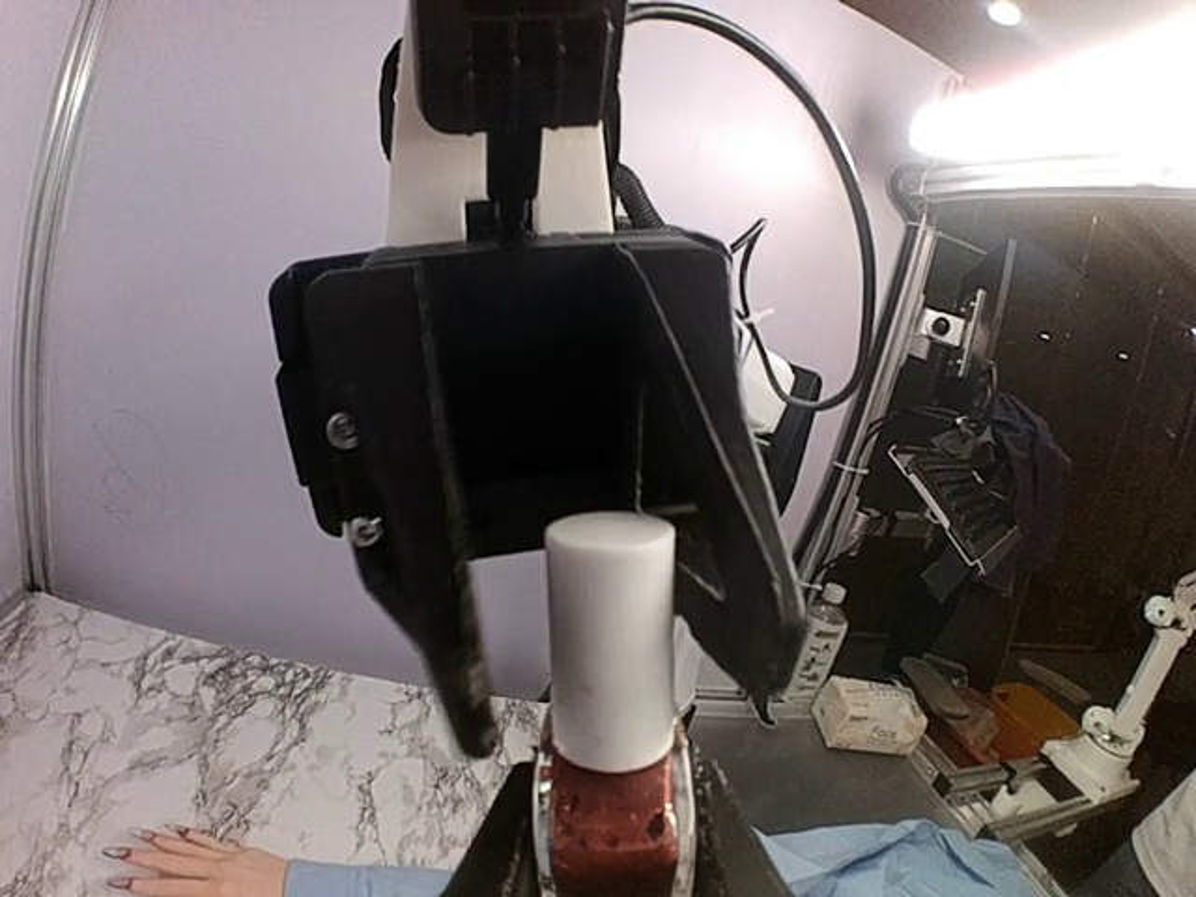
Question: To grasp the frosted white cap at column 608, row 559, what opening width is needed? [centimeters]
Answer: 1.5 cm.

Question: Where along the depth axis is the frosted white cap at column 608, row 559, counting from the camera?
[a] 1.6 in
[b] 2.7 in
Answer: b

